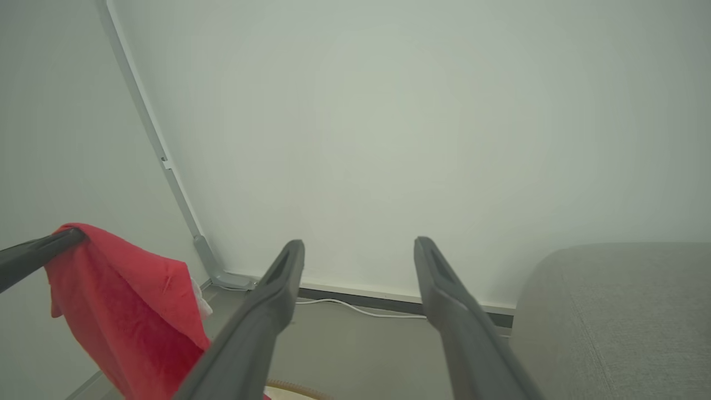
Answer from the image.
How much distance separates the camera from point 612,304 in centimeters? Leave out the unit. 29.8
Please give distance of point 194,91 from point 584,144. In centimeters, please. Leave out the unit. 86.7
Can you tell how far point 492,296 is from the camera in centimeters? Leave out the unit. 67.5
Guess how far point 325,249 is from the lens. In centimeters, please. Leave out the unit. 79.0
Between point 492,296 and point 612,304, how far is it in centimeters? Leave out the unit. 40.0
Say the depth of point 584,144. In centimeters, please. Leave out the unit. 46.4
